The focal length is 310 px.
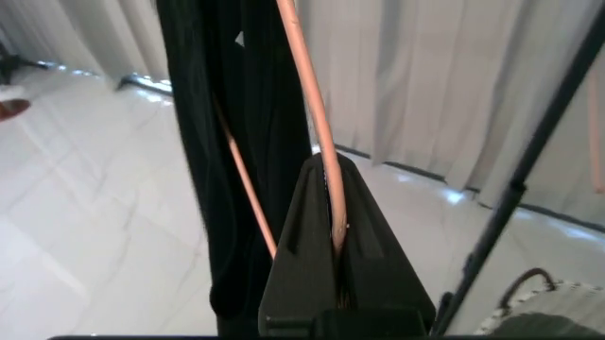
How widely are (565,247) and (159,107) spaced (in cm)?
247.1

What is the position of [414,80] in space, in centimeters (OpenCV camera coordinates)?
(49.5, -39.4, 132.7)

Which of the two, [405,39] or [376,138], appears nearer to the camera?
[405,39]

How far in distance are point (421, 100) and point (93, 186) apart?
1.764m

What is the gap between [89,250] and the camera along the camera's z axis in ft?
4.495

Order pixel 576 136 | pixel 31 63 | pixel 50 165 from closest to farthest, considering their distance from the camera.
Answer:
pixel 576 136 → pixel 50 165 → pixel 31 63

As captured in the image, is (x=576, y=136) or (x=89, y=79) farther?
(x=89, y=79)

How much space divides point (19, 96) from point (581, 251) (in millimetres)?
3900

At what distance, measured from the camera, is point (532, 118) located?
1.068 metres

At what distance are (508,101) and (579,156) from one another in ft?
1.097

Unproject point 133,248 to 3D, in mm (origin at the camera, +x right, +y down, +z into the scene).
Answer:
(-743, 346, 1360)

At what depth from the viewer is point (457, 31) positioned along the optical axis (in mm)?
1105

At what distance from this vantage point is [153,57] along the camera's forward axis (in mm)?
2260

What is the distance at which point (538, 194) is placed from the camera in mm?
1288

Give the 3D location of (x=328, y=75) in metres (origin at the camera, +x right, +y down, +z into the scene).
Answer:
(0.143, -0.489, 1.555)

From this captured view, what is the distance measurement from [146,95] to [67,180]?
3.061 ft

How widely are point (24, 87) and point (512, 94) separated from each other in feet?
12.063

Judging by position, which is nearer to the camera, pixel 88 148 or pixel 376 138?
pixel 376 138

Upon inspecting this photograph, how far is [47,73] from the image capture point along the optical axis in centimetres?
289.8

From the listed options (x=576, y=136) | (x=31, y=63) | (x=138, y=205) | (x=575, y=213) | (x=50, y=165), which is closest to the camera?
(x=576, y=136)

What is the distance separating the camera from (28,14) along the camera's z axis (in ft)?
8.488

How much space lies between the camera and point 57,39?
103.88 inches

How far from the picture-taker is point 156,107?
2.259m
